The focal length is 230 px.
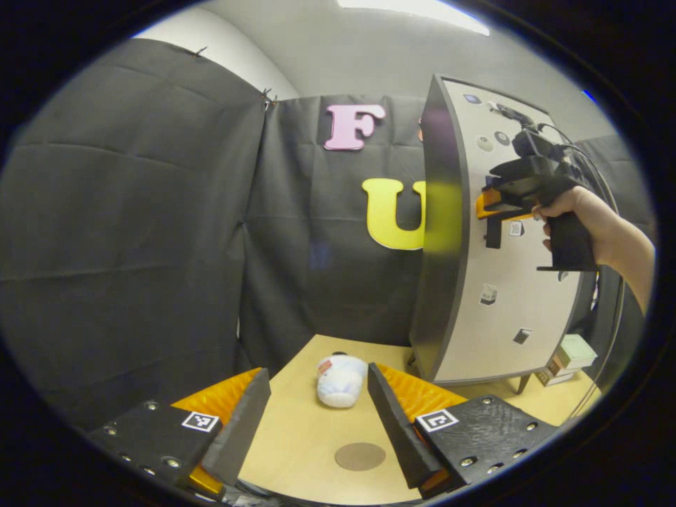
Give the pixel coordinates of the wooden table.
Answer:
(291, 443)

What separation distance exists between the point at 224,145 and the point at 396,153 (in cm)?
74.5

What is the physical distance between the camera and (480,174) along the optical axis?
35.0 centimetres

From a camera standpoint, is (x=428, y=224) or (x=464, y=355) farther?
(x=428, y=224)

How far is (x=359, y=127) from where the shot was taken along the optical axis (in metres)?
0.909

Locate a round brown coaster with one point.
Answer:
[360,456]

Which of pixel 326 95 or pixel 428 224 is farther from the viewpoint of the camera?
pixel 326 95

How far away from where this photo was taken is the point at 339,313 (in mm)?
916

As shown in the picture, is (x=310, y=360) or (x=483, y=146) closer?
(x=483, y=146)

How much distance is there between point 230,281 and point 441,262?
31.03 inches

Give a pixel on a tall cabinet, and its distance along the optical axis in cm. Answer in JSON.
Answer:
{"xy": [439, 232], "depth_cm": 53.7}

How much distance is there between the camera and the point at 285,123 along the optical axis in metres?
0.951

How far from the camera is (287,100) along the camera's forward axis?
3.084 feet

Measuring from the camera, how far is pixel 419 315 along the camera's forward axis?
2.140 ft

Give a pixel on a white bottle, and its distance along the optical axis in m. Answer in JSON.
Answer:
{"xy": [340, 380], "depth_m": 0.482}

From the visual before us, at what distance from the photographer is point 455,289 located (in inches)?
15.11

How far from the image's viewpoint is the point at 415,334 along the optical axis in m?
0.645

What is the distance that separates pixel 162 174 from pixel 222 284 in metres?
0.540

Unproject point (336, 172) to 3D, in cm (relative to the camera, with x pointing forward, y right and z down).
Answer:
(91.0, 0.1, -39.3)

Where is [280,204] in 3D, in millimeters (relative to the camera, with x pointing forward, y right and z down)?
(913, -241, -238)

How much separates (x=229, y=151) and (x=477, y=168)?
914 millimetres
